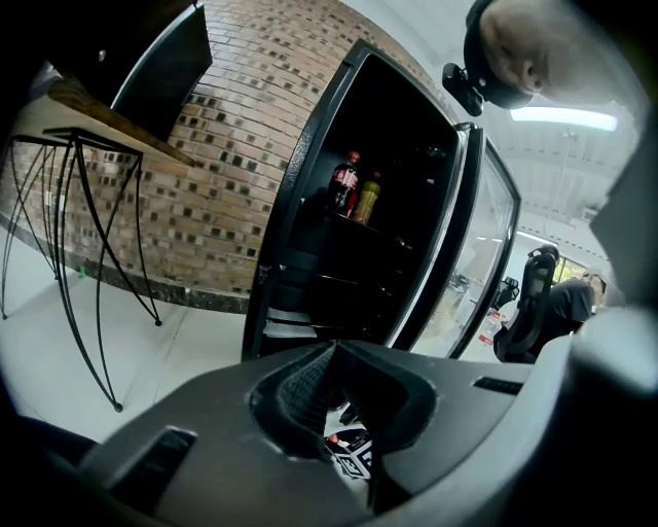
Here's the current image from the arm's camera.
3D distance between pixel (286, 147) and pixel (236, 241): 55.2 centimeters
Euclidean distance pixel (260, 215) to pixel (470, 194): 84.5 centimeters
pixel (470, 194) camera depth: 28.4 centimeters
